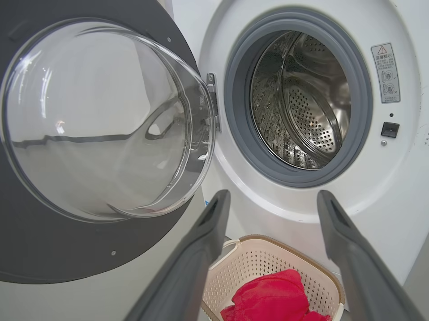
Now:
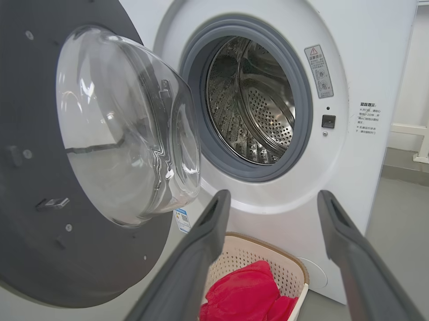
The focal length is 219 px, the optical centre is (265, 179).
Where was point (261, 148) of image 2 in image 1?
[298, 150]
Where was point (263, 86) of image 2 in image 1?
[306, 85]
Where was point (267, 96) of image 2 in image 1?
[309, 96]
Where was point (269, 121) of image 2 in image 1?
[309, 122]
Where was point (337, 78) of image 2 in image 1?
[408, 82]
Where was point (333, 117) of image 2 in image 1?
[396, 125]
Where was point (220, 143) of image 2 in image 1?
[259, 142]
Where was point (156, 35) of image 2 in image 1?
[208, 27]
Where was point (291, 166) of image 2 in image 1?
[338, 174]
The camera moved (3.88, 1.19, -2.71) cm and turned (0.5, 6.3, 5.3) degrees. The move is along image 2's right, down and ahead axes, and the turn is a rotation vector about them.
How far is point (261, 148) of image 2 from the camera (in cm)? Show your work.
In image 1: (298, 150)
Lens distortion: small
Corrected for the turn = (298, 150) rotated by (-0.5, -6.3, -5.3) degrees = (271, 150)
Shift in x = 271 - 261 = 10 px
Pixels from centre = 271 - 265 = 6 px
Depth = (focal length × move right - pixels from centre × move ahead) / shift = (219 × 3.88 - 6 × (-2.71)) / 10 = (849.72 - (-16.26)) / 10 = 865.98 / 10 = 86.6 cm
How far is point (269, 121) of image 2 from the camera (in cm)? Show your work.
In image 1: (309, 122)
Lens distortion: small
Corrected for the turn = (309, 122) rotated by (-0.5, -6.3, -5.3) degrees = (279, 122)
Shift in x = 279 - 269 = 10 px
Pixels from centre = 279 - 265 = 14 px
Depth = (focal length × move right - pixels from centre × move ahead) / shift = (219 × 3.88 - 14 × (-2.71)) / 10 = (849.72 - (-37.94)) / 10 = 887.66 / 10 = 88.8 cm
